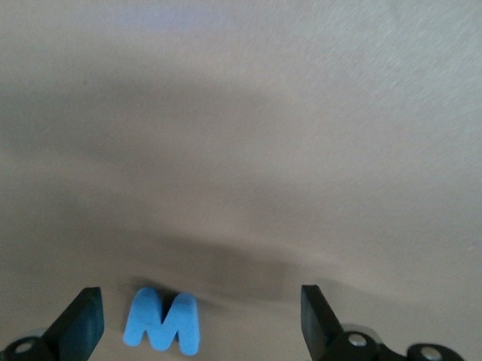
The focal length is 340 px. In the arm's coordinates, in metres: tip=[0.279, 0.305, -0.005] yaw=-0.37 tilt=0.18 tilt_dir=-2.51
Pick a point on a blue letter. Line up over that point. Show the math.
Blue letter: at (181, 324)
Going straight down, the gripper lands at: (204, 286)
Gap right in the picture ~ -0.009 m
Gap up in the picture ~ -0.012 m
Picture right, in the arm's axes = (cos(yaw), sin(yaw)) = (cos(-0.37), sin(-0.37)) = (0.932, -0.362)
Picture up, in the arm's axes = (-sin(yaw), cos(yaw)) = (0.362, 0.932)
Move = gap right * picture right + gap up * picture up = -0.009 * (0.932, -0.362) + (-0.012) * (0.362, 0.932) = (-0.013, -0.008) m
New position = tip + move = (0.279, 0.305) + (-0.013, -0.008) = (0.266, 0.297) m
Distance to move = sqrt((-0.013)**2 + (-0.008)**2) = 0.015 m
Already lined up (within 0.02 m)? 0.015 < 0.02, so yes
